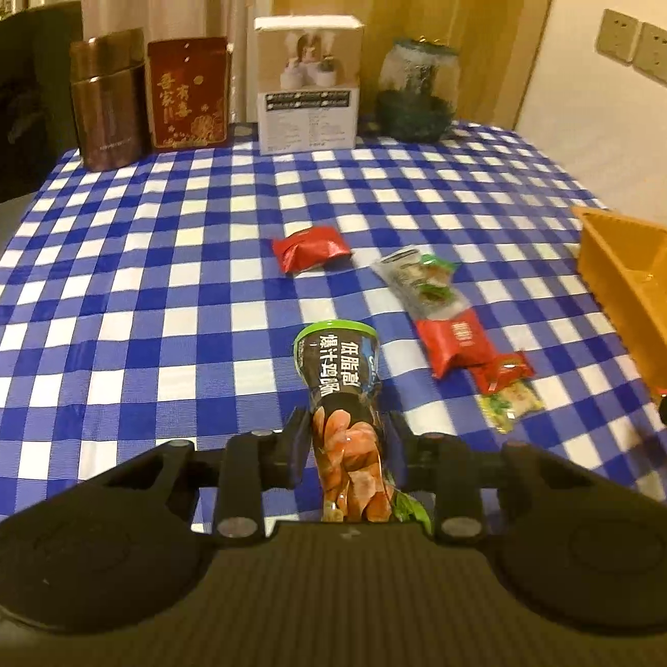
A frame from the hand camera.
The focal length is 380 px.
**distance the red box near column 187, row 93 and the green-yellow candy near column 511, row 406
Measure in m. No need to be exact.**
0.51 m.

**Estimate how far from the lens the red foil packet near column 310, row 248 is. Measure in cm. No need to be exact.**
32 cm.

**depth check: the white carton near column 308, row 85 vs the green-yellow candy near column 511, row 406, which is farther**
The white carton.

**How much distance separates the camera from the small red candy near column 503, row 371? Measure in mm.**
253 mm.

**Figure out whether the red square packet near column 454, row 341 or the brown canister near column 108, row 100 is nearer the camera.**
The red square packet.

